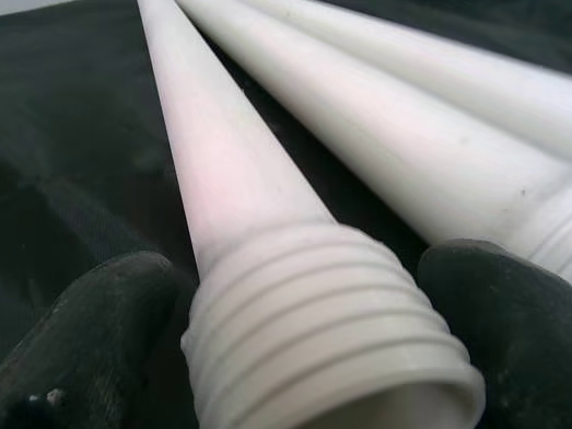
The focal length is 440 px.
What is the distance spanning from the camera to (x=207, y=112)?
0.434 ft

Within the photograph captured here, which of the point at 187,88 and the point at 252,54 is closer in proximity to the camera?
the point at 187,88

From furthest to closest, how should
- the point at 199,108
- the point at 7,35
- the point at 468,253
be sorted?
the point at 7,35, the point at 199,108, the point at 468,253

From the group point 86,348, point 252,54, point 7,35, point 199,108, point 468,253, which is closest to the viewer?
point 86,348

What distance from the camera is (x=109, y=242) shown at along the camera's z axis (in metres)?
0.14

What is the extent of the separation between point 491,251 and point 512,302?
0.01m

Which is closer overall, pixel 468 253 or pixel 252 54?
pixel 468 253

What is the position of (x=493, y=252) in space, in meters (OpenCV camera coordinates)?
(0.037, 0.007, 0.080)

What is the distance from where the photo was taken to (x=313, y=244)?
0.07 m

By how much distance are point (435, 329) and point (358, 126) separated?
0.09m

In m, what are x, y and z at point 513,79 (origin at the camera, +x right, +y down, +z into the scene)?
(0.070, -0.042, 0.141)

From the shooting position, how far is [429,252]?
94 mm

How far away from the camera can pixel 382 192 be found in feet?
0.42

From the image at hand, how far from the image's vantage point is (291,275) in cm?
6.5

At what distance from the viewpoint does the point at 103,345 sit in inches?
2.46

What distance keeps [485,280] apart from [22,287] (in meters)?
0.12

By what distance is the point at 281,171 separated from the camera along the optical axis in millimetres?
105

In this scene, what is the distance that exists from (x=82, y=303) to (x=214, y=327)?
21mm

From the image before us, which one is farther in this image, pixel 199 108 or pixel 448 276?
pixel 199 108

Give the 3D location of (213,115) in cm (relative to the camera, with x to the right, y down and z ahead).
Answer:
(-2.1, -2.9, 13.0)

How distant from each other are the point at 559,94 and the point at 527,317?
8.9cm

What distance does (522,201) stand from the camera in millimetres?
92
